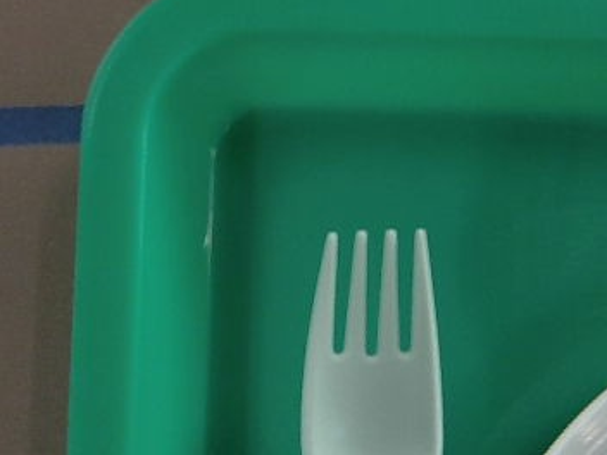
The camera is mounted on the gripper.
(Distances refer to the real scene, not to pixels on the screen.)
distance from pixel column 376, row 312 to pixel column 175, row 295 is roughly 1.8 in
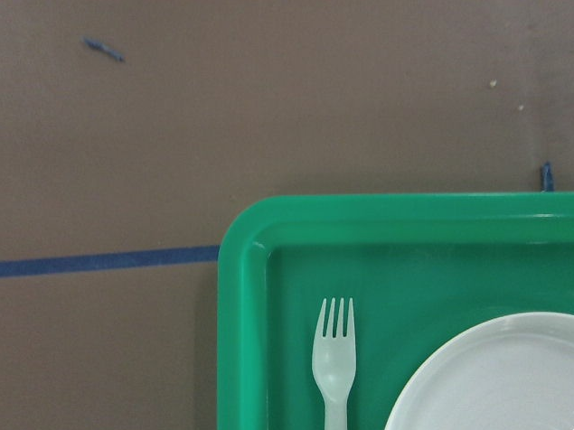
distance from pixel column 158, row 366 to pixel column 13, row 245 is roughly 4.8 in
